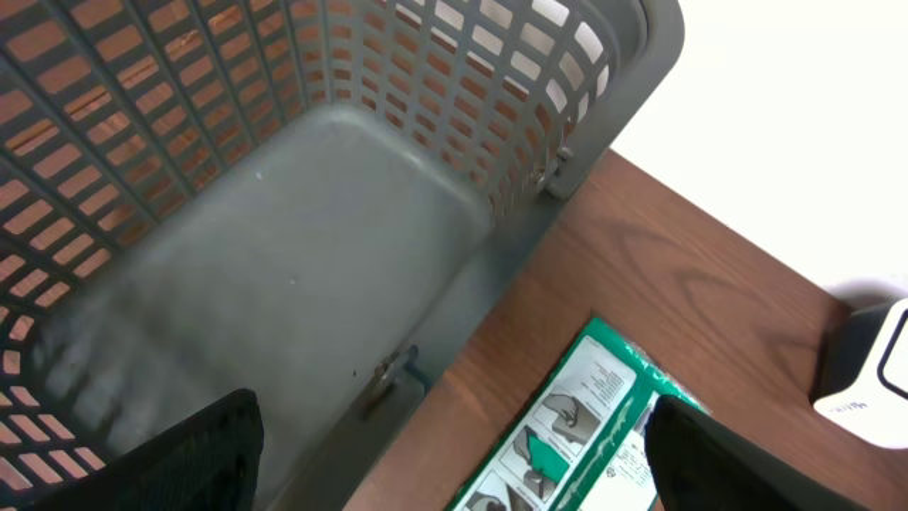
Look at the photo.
1. What's the left-right separation from the fingertips to the grey basket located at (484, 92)? Roughly is fine. Tell me briefly.
About 21mm to the right.
2. Looking at this photo, what's the depth of the grey basket? Roughly is fine. Tell me briefly.
About 373mm.
3. Figure out if the end effector must move up or down in its own image frame to point at the grey basket. Tell me briefly.
Looks like up.
